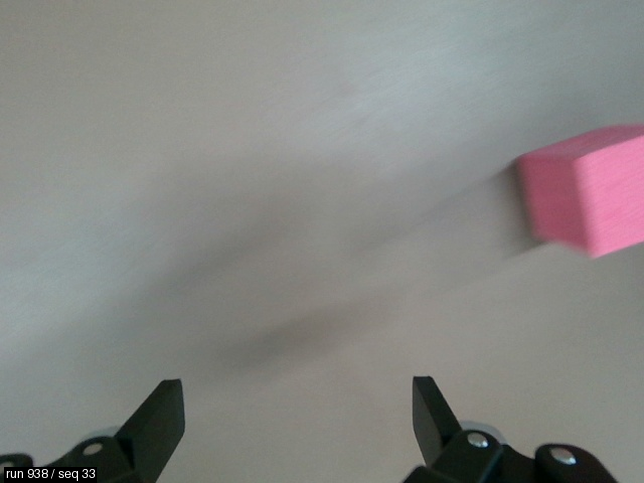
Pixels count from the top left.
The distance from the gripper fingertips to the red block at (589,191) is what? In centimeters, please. About 18.6 centimetres.
